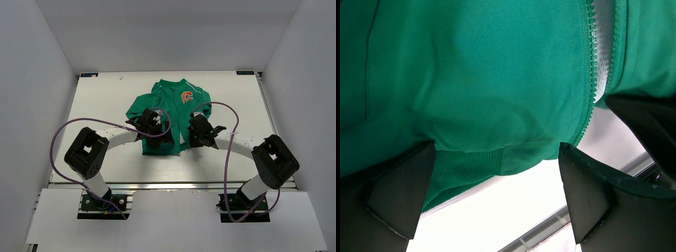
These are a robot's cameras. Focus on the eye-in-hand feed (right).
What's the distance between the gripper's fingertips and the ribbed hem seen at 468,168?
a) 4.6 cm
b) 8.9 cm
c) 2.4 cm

c

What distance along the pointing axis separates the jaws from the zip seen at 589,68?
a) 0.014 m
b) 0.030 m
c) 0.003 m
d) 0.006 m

b

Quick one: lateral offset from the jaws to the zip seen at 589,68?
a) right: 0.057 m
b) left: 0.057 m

a

